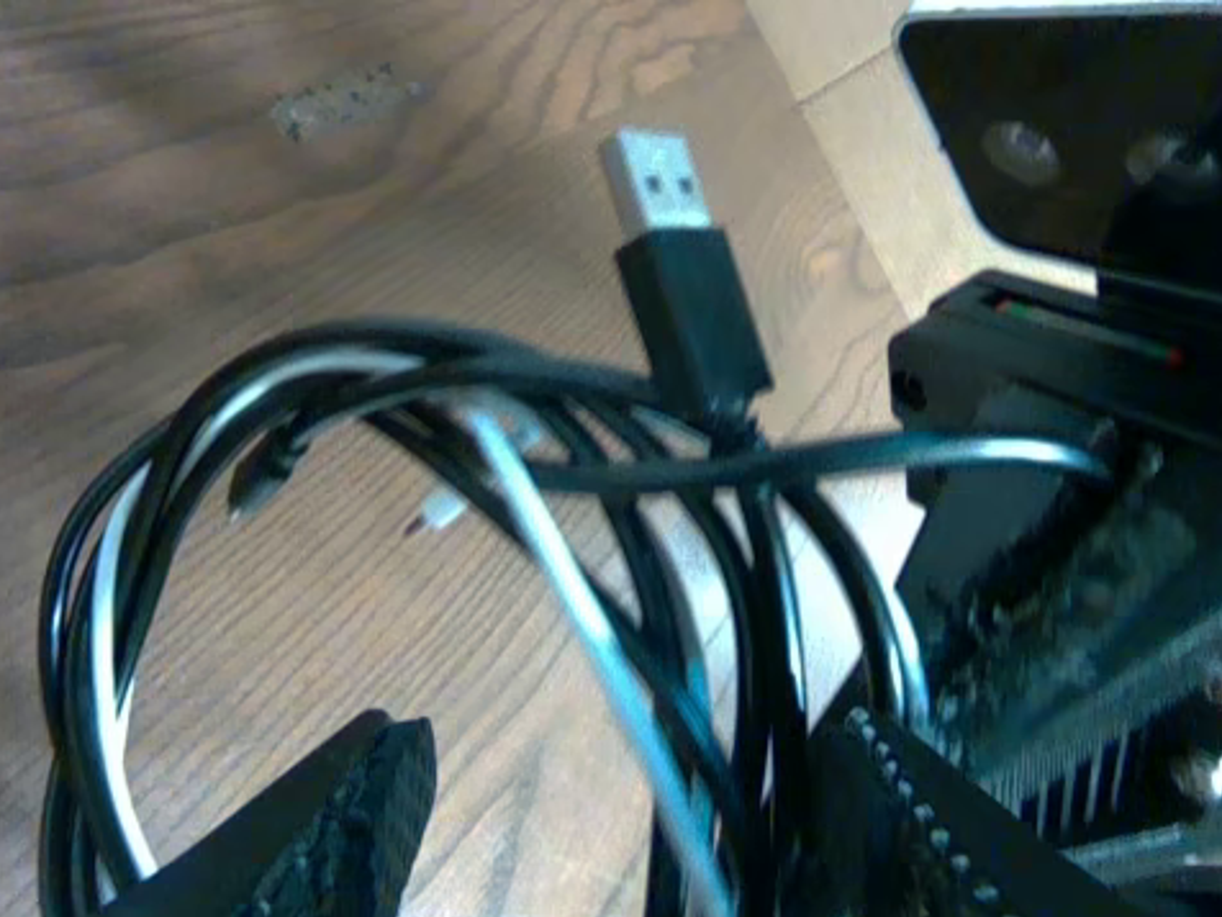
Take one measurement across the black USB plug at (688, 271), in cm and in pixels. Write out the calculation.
True size: about 1.4 cm
Edge pixels: (626, 291), (734, 257)
Apparent size = sqrt((734 - 626)^2 + (291 - 257)^2) = 113 px
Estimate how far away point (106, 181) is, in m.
0.23
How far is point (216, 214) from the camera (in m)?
0.26
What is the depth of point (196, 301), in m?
0.25
